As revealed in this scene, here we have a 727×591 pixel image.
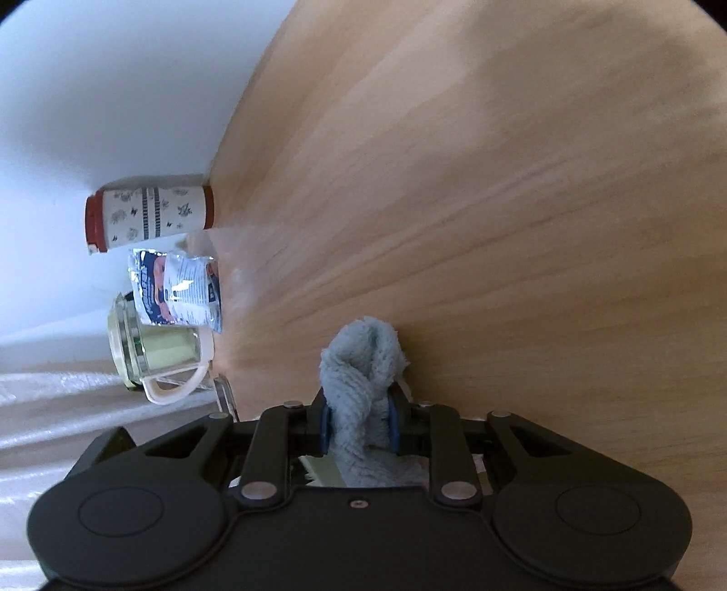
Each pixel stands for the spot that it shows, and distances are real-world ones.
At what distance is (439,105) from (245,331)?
353 mm

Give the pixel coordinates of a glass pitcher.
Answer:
(154, 355)

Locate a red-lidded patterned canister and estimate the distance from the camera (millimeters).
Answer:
[150,216], 372 millimeters

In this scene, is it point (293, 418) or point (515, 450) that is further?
point (293, 418)

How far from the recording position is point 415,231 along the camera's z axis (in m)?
0.157

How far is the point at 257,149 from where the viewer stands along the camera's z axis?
27.8 cm

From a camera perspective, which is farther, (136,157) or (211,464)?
(136,157)

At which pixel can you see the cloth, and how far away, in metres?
(363, 363), 0.124 metres

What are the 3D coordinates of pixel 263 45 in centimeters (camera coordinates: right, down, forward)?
(-9.2, -24.9, 22.8)

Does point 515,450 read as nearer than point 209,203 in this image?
Yes

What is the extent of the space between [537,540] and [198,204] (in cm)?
49.5

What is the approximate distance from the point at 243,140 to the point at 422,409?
327 mm

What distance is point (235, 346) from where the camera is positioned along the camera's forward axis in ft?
1.518

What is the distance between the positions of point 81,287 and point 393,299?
84.1 cm

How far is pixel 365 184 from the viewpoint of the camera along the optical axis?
17.7cm

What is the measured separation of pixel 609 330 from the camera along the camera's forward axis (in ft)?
0.307

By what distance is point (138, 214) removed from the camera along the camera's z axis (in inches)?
14.16

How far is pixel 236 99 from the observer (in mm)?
297

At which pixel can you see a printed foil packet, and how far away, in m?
(177, 291), 0.443 m

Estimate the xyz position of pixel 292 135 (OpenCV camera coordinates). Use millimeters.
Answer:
(-53, -136, 226)

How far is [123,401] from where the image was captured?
86.1 cm
